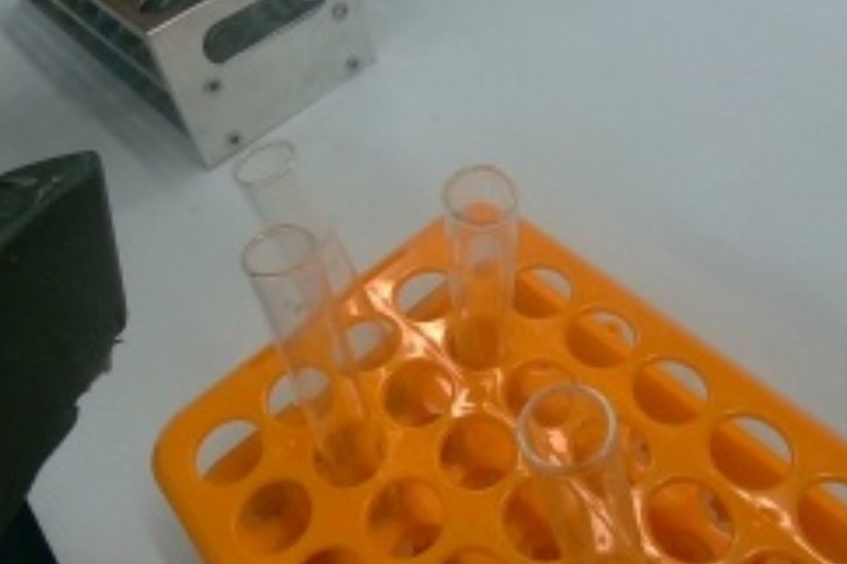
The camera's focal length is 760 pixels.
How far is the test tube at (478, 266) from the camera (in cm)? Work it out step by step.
True size ≈ 1.4 cm
Opposite edges: (449, 266), (512, 266)
Size in the image = 512 - 449 = 63 px
Depth = focal length * true size / size in the image = 760 * 1.4 / 63 = 16.9 cm
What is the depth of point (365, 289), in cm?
22.0
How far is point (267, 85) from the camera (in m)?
0.343
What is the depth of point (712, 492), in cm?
16.9
